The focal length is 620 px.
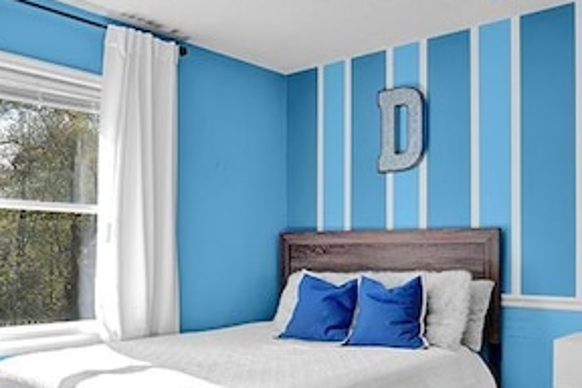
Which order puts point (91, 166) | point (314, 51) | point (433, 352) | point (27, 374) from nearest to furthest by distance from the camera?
point (27, 374)
point (433, 352)
point (91, 166)
point (314, 51)

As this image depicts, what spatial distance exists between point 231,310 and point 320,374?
1.89 meters

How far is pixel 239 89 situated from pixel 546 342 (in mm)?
2561

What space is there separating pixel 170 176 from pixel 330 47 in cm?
136

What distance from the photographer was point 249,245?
173 inches

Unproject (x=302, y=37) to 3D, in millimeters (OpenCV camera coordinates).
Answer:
(65, -943, 3995)

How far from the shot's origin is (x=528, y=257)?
11.4 ft

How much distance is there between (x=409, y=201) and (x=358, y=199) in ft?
1.27

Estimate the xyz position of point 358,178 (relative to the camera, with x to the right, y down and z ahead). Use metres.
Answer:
(0.45, -0.08, 4.25)

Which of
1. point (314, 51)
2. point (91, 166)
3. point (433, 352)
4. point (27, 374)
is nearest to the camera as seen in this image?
point (27, 374)

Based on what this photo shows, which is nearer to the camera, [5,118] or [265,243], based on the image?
[5,118]

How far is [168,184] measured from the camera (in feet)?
12.2

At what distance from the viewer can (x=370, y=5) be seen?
11.4 ft

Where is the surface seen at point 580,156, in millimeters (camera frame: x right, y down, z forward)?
(1520, -181, 3346)

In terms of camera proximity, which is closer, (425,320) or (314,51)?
(425,320)

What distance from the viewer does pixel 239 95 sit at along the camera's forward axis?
4427mm

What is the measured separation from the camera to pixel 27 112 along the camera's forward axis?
3.32 metres

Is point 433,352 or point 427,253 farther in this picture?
point 427,253

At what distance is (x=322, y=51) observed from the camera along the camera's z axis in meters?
4.27

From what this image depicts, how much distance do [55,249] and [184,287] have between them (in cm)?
88

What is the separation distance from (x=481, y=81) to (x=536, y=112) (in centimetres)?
38

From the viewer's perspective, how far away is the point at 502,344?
3495mm

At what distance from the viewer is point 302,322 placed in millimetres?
3452
